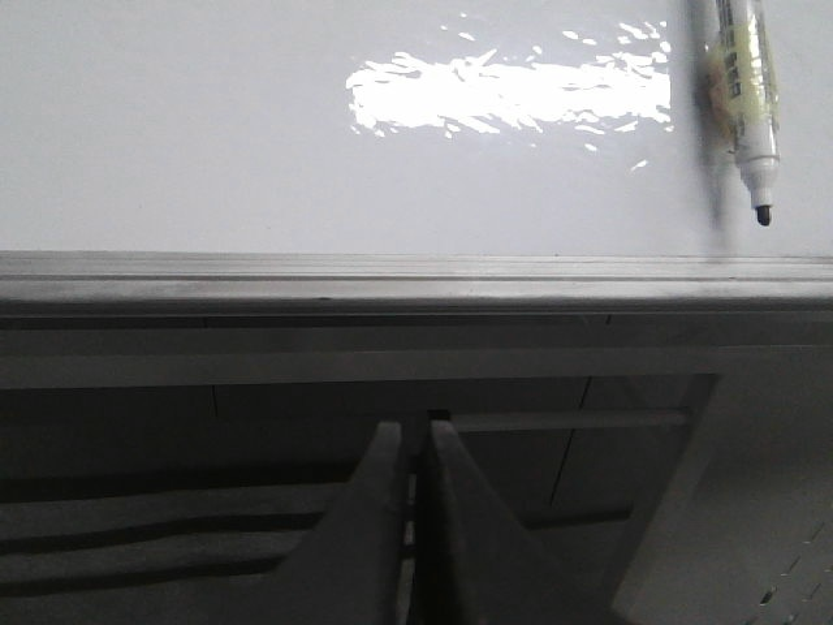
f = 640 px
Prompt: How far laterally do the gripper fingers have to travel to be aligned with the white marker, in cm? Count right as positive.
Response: 13.2

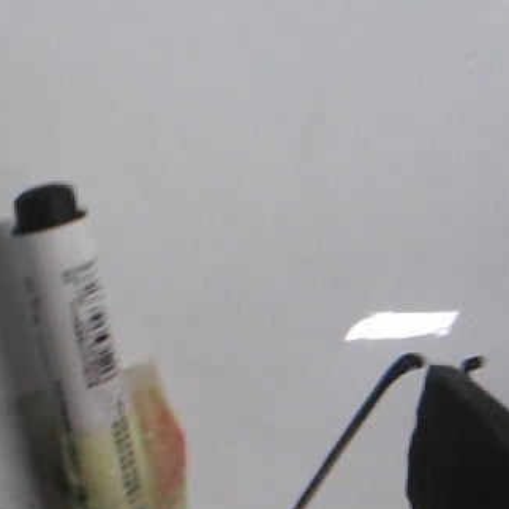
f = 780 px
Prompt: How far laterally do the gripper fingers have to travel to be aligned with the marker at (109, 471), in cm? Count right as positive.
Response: -1.8

